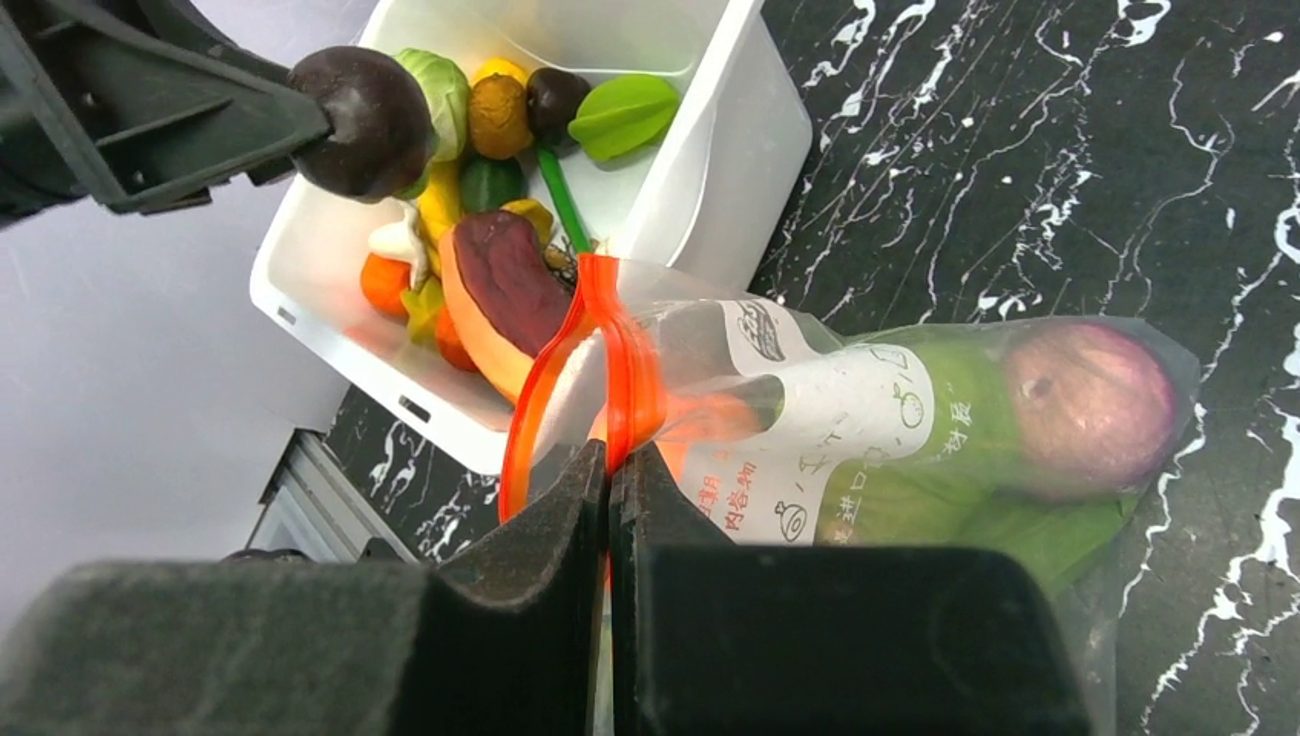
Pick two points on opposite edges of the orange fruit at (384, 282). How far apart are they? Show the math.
Actual span ≈ 4.9 cm
Endpoints: (382, 312), (386, 258)
Span in pixels = √((386 − 382)² + (312 − 258)²) = 54 px
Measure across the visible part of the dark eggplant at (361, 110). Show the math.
Actual span ≈ 6.1 cm
Endpoints: (358, 48), (367, 201)
Span in pixels = √((367 − 358)² + (201 − 48)²) = 153 px
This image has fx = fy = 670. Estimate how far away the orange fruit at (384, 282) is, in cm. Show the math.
Depth = focal length × actual span ÷ span in pixels = 670 × 4.9 ÷ 54 = 60.8 cm
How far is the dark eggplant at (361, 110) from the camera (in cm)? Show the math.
Depth = focal length × actual span ÷ span in pixels = 670 × 6.1 ÷ 153 = 26.7 cm
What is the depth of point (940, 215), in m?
0.39
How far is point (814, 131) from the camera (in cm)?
45.6
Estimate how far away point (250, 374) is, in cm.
68.0
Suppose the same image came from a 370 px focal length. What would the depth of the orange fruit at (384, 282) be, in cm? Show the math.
Depth = focal length × actual span ÷ span in pixels = 370 × 4.9 ÷ 54 = 33.6 cm
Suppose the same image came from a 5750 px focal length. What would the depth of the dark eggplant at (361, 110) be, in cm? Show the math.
Depth = focal length × actual span ÷ span in pixels = 5750 × 6.1 ÷ 153 = 229.2 cm
